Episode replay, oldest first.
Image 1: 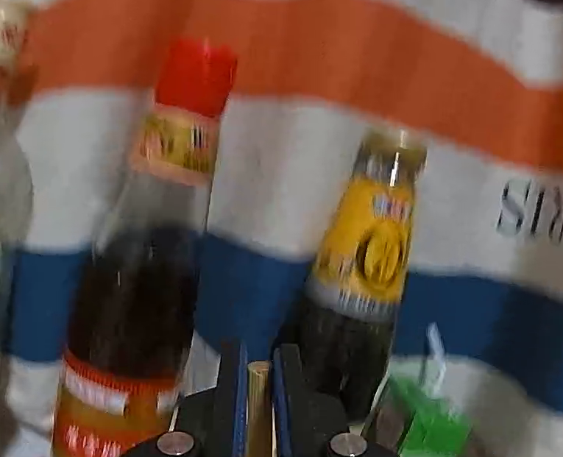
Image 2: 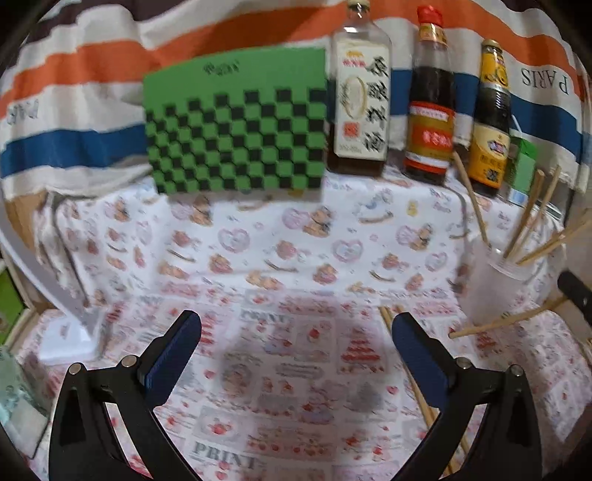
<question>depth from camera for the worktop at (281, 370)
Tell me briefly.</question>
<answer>It's about 19.5 cm away.</answer>
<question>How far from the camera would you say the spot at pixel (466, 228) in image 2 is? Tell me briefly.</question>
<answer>I'd estimate 23.8 cm.</answer>
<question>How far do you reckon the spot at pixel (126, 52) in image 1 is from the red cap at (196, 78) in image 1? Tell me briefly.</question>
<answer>Roughly 4.0 cm in a straight line.</answer>
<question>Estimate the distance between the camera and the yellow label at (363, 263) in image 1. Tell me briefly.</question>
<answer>Maybe 20.8 cm.</answer>
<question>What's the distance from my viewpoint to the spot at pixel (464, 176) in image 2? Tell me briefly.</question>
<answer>Approximately 19.1 cm.</answer>
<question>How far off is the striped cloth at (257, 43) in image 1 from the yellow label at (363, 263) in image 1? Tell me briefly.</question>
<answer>Approximately 13.2 cm.</answer>
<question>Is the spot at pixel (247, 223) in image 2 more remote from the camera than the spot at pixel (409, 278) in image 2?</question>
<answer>Nope.</answer>
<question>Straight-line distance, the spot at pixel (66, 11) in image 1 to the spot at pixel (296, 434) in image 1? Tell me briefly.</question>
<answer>~22.2 cm</answer>
